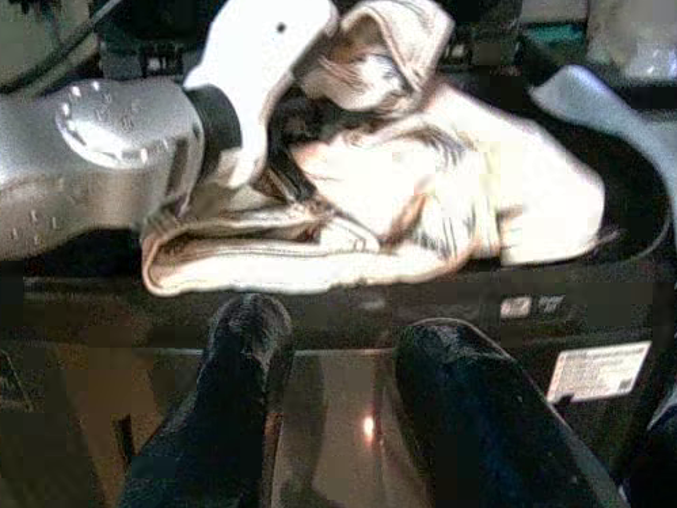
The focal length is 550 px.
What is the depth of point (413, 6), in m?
0.294
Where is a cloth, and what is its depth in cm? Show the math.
Position in the image: (403, 182)
Edge pixels: (350, 11), (378, 283)
Apparent span = sqrt((378 - 350)^2 + (283 - 11)^2) = 273 px
True span ≈ 14.5 cm
Depth = focal length * true span / apparent span = 550 * 14.5 / 273 = 29.2 cm
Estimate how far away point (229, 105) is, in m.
0.274
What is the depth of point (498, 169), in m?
0.315
